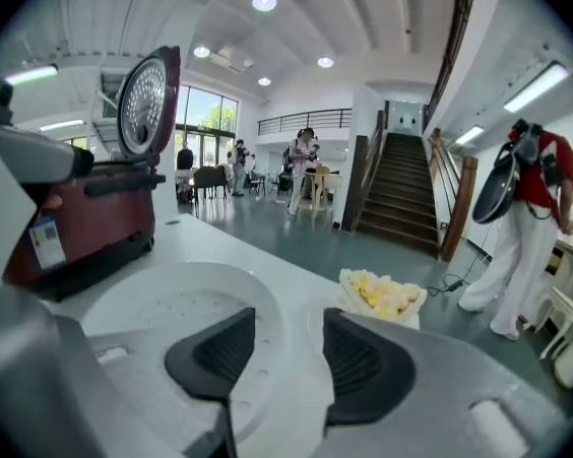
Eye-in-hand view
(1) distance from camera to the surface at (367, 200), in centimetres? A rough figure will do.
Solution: Close to 237 centimetres.
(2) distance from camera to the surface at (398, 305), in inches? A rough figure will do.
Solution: About 5 inches.
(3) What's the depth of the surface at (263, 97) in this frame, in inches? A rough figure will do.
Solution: 237 inches from the camera.
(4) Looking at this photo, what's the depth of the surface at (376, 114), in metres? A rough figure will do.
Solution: I'd say 2.70 metres.
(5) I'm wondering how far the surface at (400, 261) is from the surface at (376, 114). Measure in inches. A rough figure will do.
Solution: Close to 131 inches.
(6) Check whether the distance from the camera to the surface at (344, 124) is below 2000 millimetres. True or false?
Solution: False
